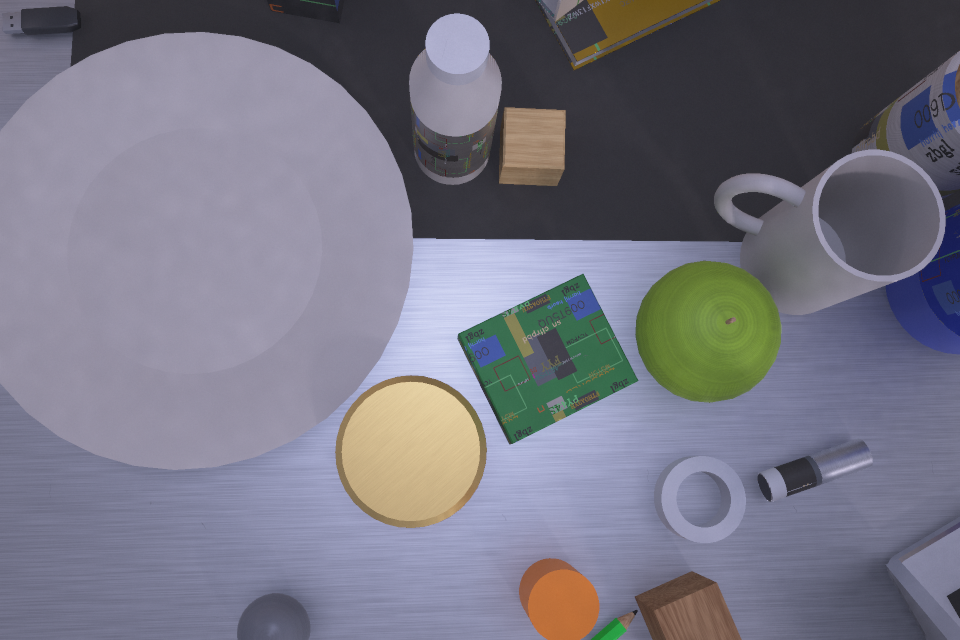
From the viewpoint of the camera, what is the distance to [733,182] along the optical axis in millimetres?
495

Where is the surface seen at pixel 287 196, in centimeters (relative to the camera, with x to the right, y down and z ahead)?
(-11.8, -7.5, 55.7)

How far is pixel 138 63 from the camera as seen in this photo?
1.811 feet

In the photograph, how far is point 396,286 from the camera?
538 mm

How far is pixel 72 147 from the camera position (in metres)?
0.548

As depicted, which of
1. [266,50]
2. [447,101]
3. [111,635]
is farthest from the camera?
[266,50]

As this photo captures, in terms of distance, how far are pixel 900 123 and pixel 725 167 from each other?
0.341 ft

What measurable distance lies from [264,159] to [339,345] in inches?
4.96

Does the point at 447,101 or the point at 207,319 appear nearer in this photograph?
the point at 447,101

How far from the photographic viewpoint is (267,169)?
1.832 ft

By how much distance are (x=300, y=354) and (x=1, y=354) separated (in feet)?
0.554

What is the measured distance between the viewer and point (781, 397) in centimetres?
55.8

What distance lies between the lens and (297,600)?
527 millimetres

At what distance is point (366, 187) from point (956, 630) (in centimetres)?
38.6

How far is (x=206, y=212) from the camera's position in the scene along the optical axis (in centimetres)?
55.3

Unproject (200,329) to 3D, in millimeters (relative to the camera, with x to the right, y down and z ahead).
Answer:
(-166, 6, 542)

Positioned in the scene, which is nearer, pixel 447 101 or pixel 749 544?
pixel 447 101
